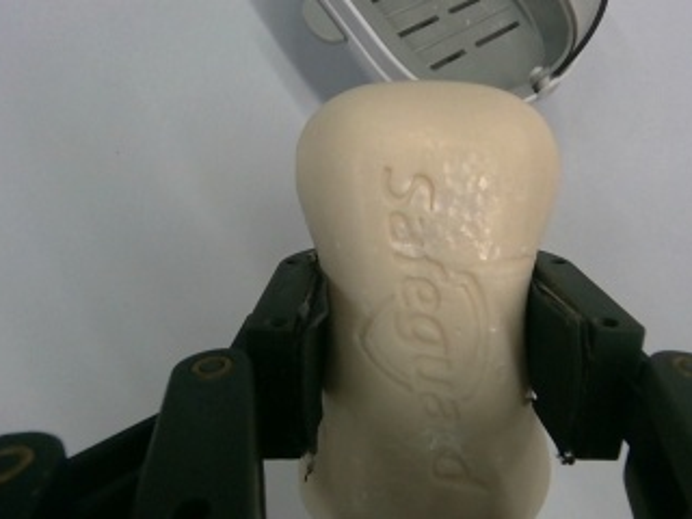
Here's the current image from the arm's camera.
Estimate the camera's range to the cream soap bar at (427, 314). Give it in centimetres.
=> 8.0 cm
What's the camera depth reading for pixel (526, 269), in centimetres?
=> 8.5 cm
Is it pixel (660, 303) or pixel (409, 234) that's closer to the camera?
=> pixel (409, 234)
Let me know the depth of pixel (485, 247). Give it in centimetres.
=> 8.0 cm
Which is nearest the camera out of pixel (11, 74) and pixel (455, 375)?
=> pixel (455, 375)
Distance, pixel (485, 247) to the cream soap bar at (427, 314), in centimetres?
=> 1.5 cm
What's the distance from my viewpoint to pixel (686, 24), in centimetres?
=> 20.9 cm
Work out how far pixel (660, 303) is from pixel (409, 234). Give it in centimetres.
=> 17.0 cm
